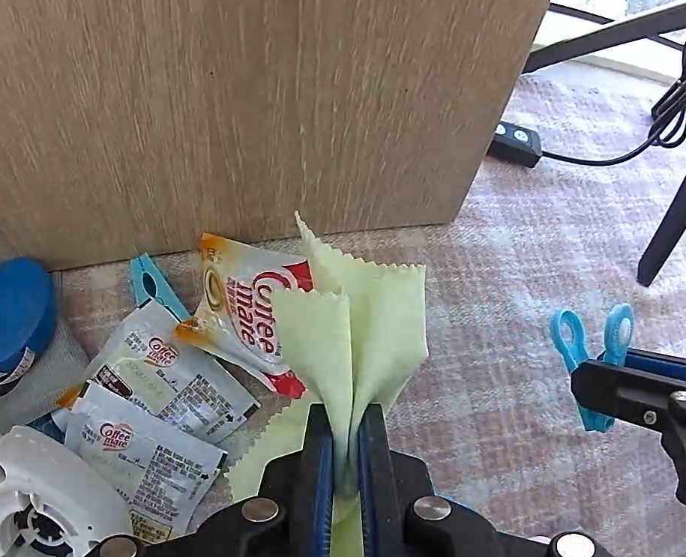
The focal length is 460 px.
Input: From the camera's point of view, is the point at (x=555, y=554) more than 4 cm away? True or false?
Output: true
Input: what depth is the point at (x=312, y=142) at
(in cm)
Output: From where the picture was taken, the point at (x=312, y=142) is about 18.7 cm away.
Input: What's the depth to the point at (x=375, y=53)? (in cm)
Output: In camera coordinates, the point at (x=375, y=53) has a depth of 15.6 cm.
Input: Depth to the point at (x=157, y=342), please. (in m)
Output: The range from the camera to the point at (x=157, y=342) is 0.166 m.
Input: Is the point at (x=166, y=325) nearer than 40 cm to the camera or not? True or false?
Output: true
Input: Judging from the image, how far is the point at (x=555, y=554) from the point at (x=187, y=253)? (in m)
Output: Measured in 3D, the distance from the point at (x=555, y=554) to the point at (x=187, y=253) is 0.186 m.
